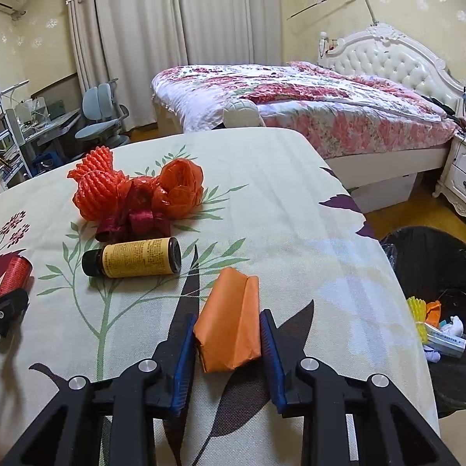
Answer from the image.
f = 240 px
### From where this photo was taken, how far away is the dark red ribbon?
17.0 cm from the camera.

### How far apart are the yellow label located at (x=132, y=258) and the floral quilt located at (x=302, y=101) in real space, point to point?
Straight line: 71.2 cm.

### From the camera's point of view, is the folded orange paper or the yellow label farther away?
Farther: the yellow label

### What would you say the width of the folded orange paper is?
I'd say 3.0 cm.

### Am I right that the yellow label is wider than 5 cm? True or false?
False

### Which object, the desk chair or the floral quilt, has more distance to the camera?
The more distant is the desk chair.

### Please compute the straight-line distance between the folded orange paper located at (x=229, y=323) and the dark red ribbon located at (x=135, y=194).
Straight line: 12.5 cm.

